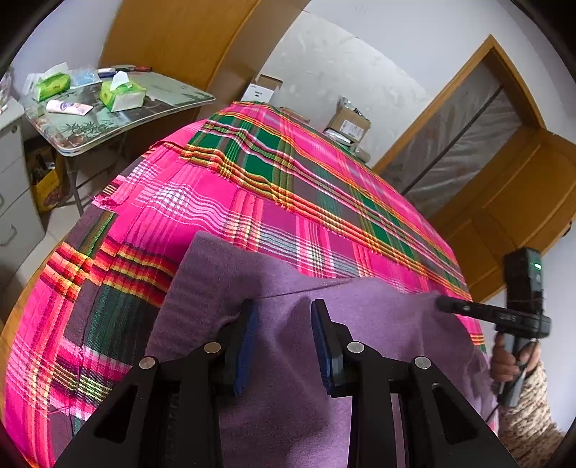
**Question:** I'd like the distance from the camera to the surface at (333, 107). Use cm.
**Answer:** ~112.9 cm

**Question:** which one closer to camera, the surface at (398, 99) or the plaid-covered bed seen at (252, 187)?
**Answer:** the plaid-covered bed seen at (252, 187)

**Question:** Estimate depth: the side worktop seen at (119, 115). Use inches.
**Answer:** ~13.5 in

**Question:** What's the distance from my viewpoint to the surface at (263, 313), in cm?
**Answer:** ~12.1 cm

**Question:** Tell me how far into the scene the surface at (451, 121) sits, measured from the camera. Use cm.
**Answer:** ~113.8 cm

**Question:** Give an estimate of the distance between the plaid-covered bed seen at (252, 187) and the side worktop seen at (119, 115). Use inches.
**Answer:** ~18.4 in

